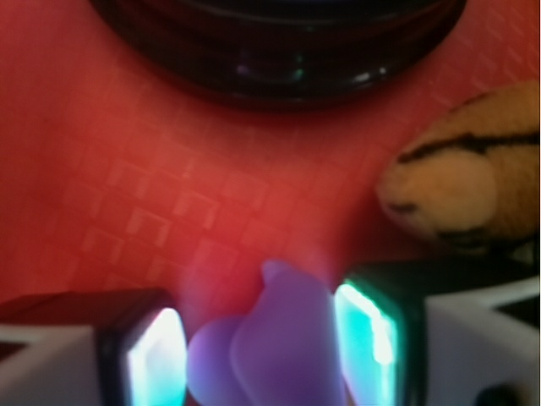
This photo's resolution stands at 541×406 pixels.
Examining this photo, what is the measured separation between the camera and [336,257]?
0.214ft

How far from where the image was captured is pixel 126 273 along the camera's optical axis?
0.07 metres

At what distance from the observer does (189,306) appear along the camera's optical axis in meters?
0.07

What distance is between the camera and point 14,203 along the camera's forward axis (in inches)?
2.50

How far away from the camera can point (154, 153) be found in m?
0.06

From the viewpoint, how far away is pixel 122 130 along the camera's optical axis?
0.06 m

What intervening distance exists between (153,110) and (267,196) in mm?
33

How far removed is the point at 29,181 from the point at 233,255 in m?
0.05

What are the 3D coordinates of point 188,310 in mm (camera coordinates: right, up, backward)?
(-16, -24, -65)

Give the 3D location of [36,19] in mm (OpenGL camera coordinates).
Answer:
(-55, 47, -61)

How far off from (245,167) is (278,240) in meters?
0.02

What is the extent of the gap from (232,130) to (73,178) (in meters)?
0.04

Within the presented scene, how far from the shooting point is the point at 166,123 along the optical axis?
0.208ft

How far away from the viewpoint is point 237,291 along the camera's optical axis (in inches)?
2.57

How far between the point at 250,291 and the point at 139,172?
1.49 inches

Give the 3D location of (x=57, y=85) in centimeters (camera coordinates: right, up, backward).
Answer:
(-4.8, 2.9, -6.3)

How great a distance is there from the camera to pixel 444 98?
6.4 cm

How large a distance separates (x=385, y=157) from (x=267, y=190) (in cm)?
2.9
